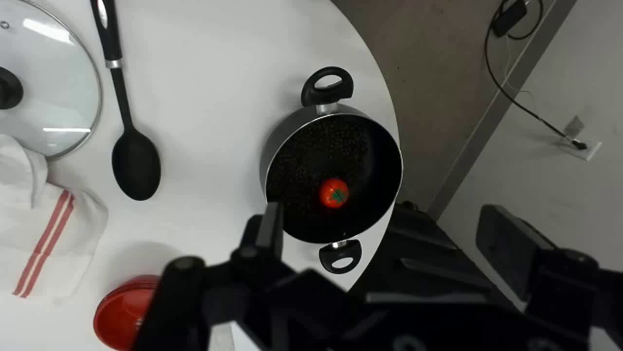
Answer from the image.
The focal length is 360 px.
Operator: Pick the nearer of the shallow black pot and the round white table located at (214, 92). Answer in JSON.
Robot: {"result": "round white table"}
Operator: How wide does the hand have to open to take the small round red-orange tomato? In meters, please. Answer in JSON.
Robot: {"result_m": 0.059}
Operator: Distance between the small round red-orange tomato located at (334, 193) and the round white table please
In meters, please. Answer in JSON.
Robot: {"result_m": 0.283}
